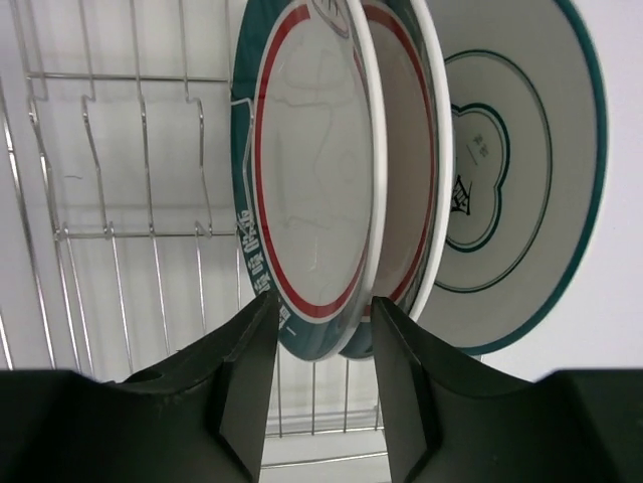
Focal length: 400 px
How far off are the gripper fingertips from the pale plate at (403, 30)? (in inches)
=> 4.0
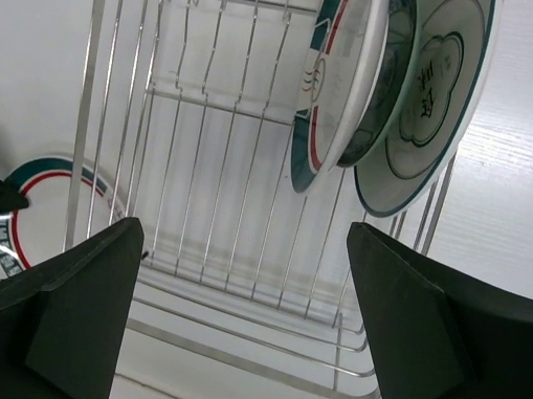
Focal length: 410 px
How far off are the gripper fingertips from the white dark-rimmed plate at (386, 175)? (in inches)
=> 7.8
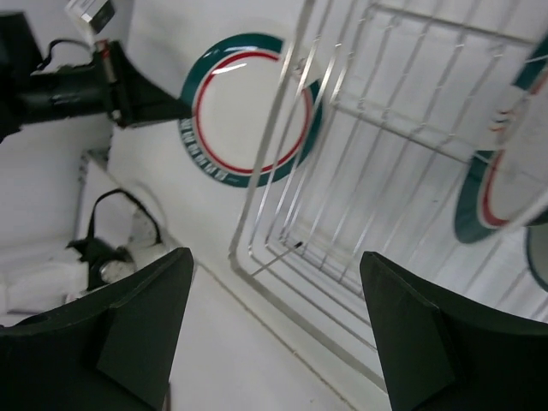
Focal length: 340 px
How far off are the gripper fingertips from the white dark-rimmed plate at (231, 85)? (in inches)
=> 15.6
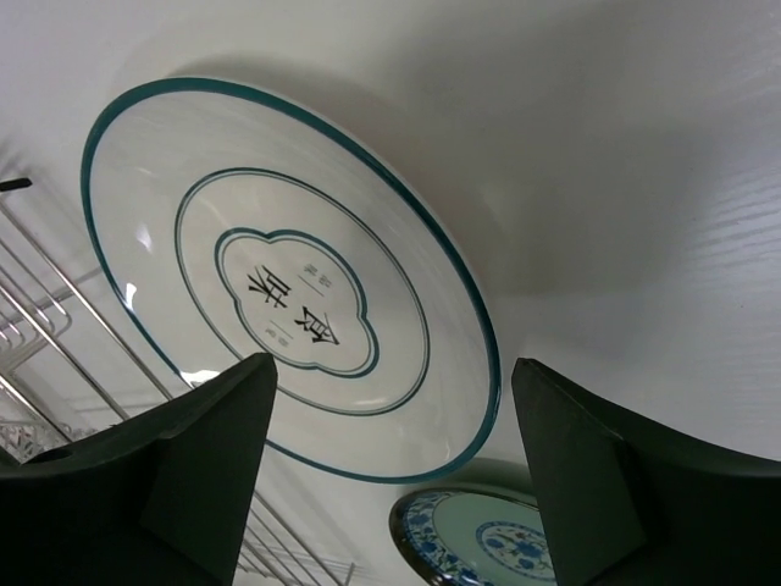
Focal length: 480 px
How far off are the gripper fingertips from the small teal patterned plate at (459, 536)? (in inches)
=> 7.0
